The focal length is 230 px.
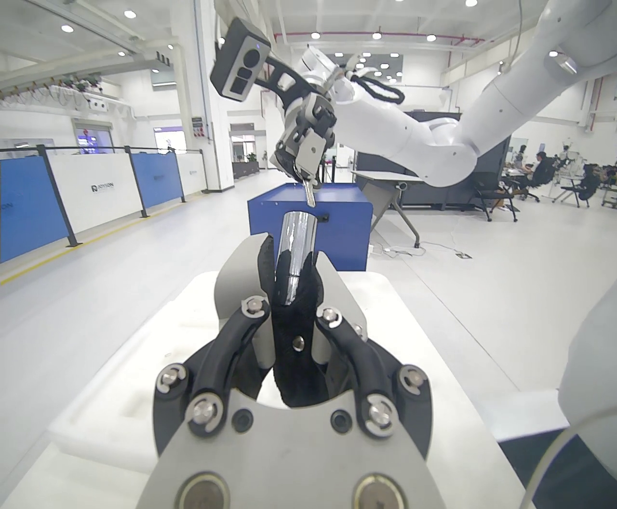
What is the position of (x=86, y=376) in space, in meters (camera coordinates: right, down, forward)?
(-1.031, 0.579, 1.064)

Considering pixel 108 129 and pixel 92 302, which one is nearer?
pixel 92 302

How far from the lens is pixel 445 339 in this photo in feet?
4.35

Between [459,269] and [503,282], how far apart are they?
350mm

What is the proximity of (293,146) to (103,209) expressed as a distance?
13.940ft

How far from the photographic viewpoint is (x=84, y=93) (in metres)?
4.33

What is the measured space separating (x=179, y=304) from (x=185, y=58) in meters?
5.78

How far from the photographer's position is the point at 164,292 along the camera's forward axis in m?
1.78

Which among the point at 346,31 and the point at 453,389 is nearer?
the point at 453,389

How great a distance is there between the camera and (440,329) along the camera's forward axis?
1.41m

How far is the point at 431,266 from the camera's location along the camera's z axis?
2.18m

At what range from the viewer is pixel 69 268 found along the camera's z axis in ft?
7.25

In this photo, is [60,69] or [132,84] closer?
[60,69]

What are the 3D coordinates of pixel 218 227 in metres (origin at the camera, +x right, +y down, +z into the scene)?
(-1.148, -0.465, 3.427)

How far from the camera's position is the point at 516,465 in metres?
0.49

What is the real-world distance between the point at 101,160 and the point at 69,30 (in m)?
2.83

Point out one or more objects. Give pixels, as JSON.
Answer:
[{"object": "key", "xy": [309, 194]}]

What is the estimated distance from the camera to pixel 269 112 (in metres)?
6.63
